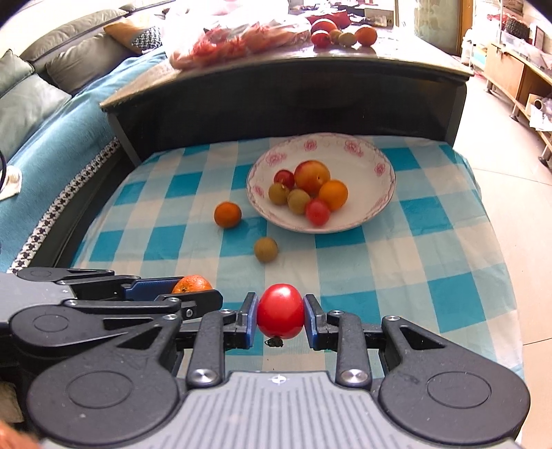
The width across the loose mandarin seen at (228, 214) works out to 3.5 centimeters.
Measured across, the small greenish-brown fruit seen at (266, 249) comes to 2.6 centimeters.
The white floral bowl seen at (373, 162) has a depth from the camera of 31.2 centimeters.
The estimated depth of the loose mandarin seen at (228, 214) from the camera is 29.9 centimeters.
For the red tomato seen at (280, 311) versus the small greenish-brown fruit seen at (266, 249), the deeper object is the small greenish-brown fruit.
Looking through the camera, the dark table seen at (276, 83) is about 32.5 centimeters away.
